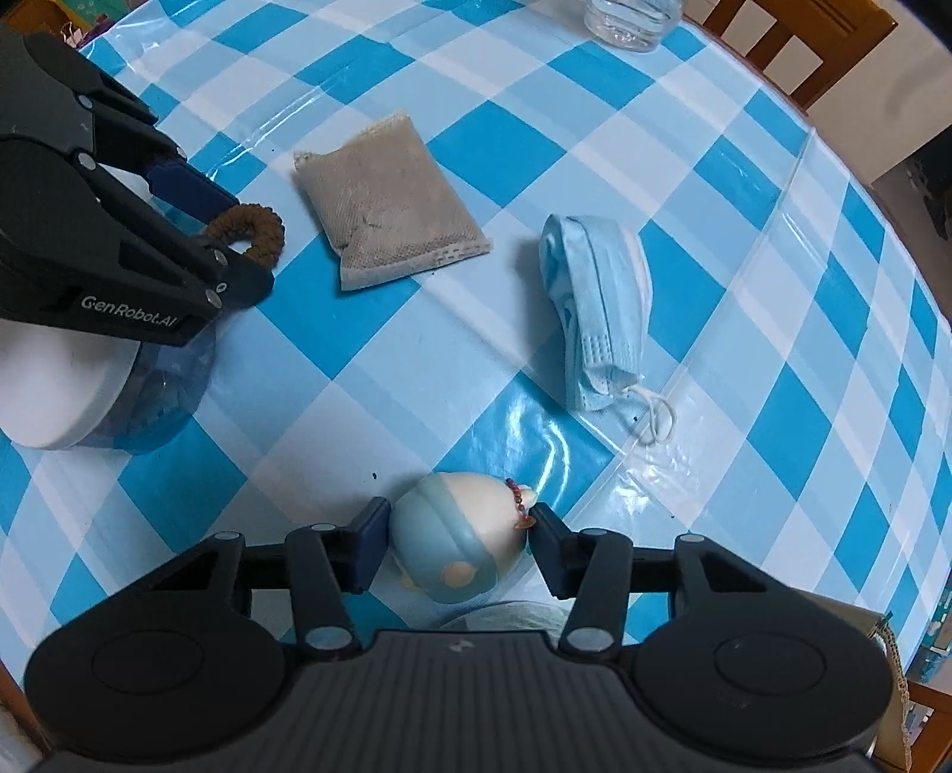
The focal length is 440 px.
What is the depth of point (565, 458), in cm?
18.0
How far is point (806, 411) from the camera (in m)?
0.192
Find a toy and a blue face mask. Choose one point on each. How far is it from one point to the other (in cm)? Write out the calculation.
Toy: pixel (457, 527), depth ≈ 13.0 cm
Blue face mask: pixel (596, 277), depth ≈ 15.3 cm
Gap across the image ≈ 9.8 cm
Depth gap = 15.3 - 13.0 = 2.3 cm
Straight-line distance = sqrt(gap across the image^2 + depth gap^2) = sqrt(9.8^2 + 2.3^2) = 10.1 cm
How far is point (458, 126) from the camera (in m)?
0.196
